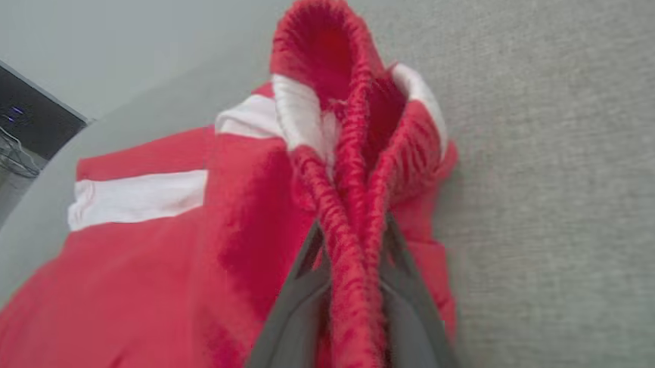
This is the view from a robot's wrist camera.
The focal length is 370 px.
Q: Compute the depth of pixel column 628, row 364 in camera coordinates.
A: ~0.079 metres.
Q: If I'm looking through this camera, how far away is the table seen at column 621, row 187?
A: ~0.098 metres.
Q: Distance from the table seen at column 621, row 187 to pixel column 628, row 364?
A: ~0.047 metres.
Q: Pixel column 594, row 351 — depth?
A: ~0.083 metres.
Q: I'm checking: pixel column 248, row 17 further than 1 metre from the camera?
A: No.
Q: What is the depth value of pixel column 578, row 64?
A: ~0.127 metres.
